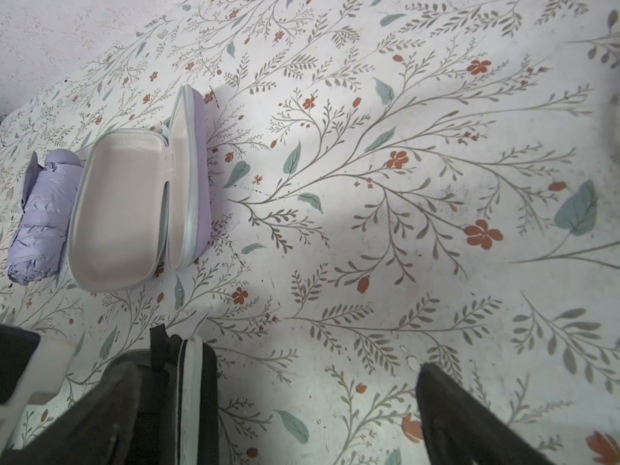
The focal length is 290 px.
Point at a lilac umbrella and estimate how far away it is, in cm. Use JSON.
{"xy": [44, 215], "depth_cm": 36.1}
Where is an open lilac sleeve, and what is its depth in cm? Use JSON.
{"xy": [119, 206], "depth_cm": 31.8}
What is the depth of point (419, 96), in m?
0.24
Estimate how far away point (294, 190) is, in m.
0.26
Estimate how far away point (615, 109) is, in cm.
17.7
